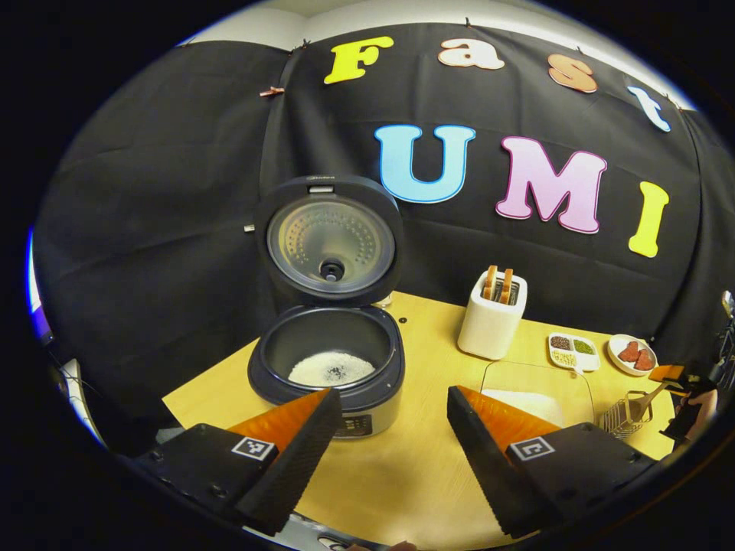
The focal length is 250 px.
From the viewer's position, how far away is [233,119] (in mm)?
665

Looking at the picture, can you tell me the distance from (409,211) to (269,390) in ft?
2.292

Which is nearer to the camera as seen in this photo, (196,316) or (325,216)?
(325,216)

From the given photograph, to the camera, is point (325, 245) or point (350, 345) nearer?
point (325, 245)

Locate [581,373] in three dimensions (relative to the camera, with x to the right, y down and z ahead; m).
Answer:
(0.512, 0.272, 0.374)

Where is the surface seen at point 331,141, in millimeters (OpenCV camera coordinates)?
(-147, -574, 790)

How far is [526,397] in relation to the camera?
36.0cm

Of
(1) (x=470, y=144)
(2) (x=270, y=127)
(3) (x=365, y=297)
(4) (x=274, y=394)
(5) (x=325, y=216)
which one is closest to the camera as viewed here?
(4) (x=274, y=394)

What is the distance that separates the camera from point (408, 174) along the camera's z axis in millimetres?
723

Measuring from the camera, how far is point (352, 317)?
0.436m

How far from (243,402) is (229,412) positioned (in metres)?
0.041

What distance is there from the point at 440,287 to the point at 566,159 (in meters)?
0.657

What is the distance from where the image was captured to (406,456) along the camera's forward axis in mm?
281

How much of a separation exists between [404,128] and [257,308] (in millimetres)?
1014

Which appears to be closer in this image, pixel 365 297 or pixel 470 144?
pixel 365 297

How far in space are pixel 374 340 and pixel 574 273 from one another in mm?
685

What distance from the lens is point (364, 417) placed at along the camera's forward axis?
0.841ft

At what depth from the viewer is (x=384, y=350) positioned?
0.380m

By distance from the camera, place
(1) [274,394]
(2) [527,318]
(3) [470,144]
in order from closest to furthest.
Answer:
1. (1) [274,394]
2. (3) [470,144]
3. (2) [527,318]

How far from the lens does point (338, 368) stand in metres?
0.424

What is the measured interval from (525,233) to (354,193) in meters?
0.593

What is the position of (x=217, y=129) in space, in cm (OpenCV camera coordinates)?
(-58.7, -62.1, 63.1)

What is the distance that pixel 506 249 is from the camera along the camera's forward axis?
672 millimetres
